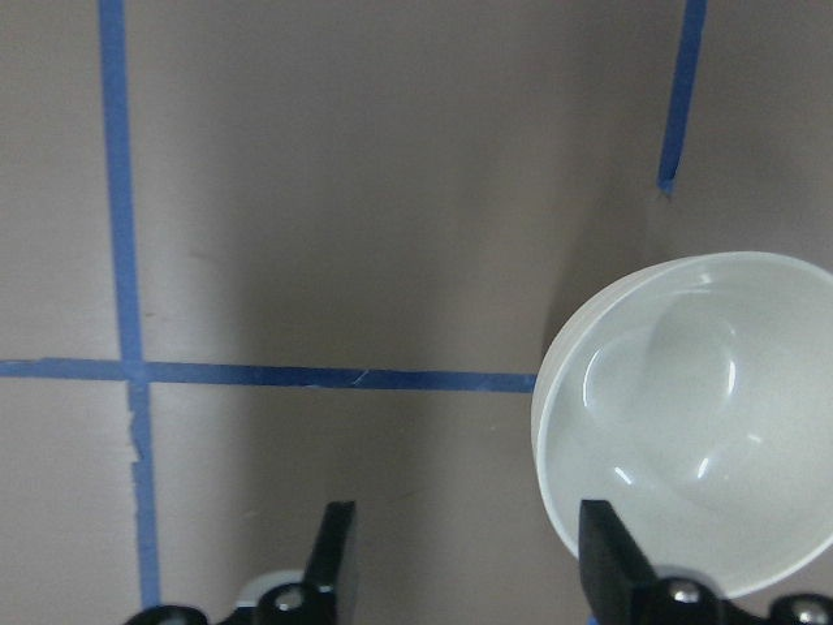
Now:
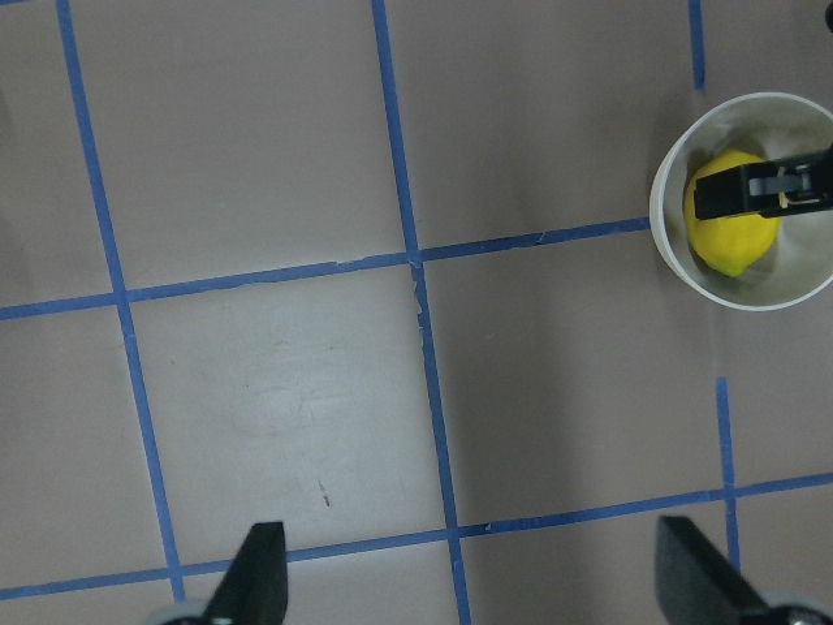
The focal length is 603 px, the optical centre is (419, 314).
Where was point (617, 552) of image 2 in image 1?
out of view
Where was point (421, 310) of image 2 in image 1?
[137, 457]
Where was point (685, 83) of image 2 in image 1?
[643, 175]
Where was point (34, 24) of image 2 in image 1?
out of view
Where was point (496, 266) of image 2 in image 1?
[277, 409]
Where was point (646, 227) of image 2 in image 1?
[530, 391]
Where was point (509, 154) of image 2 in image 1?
[328, 232]
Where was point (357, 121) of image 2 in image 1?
[50, 116]
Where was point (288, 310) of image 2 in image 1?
out of view
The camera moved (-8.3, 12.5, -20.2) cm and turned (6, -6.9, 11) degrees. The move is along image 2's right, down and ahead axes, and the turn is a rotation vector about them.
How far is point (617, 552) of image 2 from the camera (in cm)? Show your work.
In image 1: out of view, so can't triangulate
Estimated depth: about 52.7 cm
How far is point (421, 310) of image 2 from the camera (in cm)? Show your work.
In image 1: (137, 457)
Lens distortion: small
Corrected for the turn = (137, 457) rotated by (-6, 6.9, -11) degrees = (250, 562)
Parallax in y = 562 - 310 = 252 px
Pixels from centre = 562 - 314 = 248 px
Depth = (focal length * move down - pixels from centre * move ahead) / parallax = (603 * 12.5 - 248 * (-20.2)) / 252 = (7537.5 - (-5009.6)) / 252 = 12547.1 / 252 = 49.8 cm
